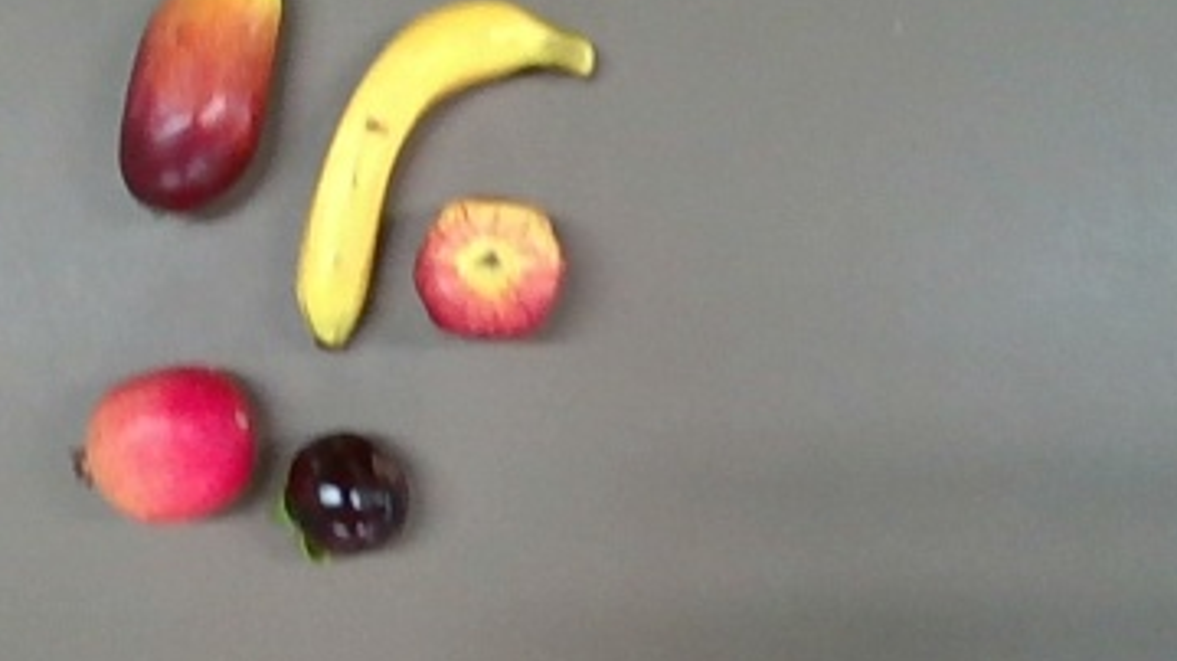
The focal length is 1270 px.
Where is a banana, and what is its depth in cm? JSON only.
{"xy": [462, 44], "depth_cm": 59.4}
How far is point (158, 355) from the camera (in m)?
0.644
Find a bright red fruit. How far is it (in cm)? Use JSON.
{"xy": [165, 453], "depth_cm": 57.8}
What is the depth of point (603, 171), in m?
0.628
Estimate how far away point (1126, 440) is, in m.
0.623
